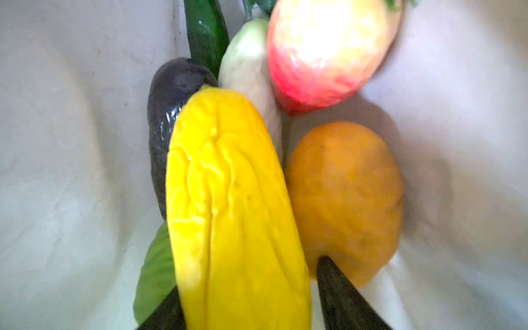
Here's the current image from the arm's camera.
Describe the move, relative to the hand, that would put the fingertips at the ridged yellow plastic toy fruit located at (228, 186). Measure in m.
0.012 metres left, 0.050 metres up, 0.004 metres back

